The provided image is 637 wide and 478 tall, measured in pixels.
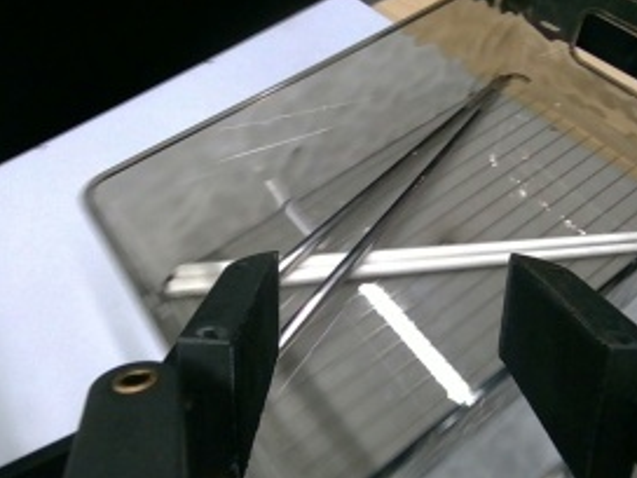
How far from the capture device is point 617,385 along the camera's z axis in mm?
69

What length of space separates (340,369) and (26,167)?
24.3cm

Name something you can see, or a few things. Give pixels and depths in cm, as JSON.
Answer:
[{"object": "pale straight stick", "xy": [455, 254], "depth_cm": 24.5}]

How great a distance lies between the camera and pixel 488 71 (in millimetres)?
312

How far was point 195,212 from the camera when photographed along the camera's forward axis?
0.25 m

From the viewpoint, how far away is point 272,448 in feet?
0.68

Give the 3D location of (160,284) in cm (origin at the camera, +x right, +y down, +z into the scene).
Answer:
(-7.7, 2.3, 25.2)

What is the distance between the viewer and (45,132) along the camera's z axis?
399mm

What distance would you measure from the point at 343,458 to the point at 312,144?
0.495 ft

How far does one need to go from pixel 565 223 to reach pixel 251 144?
160mm

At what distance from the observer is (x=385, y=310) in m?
0.24

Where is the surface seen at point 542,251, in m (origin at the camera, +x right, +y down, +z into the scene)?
(0.109, 0.006, 0.243)

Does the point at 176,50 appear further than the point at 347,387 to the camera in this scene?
Yes

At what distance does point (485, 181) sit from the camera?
0.27 meters

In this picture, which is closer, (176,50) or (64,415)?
(64,415)

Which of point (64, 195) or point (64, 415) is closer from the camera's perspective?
point (64, 415)

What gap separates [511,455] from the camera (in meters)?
0.19

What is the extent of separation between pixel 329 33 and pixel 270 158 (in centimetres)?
16.2
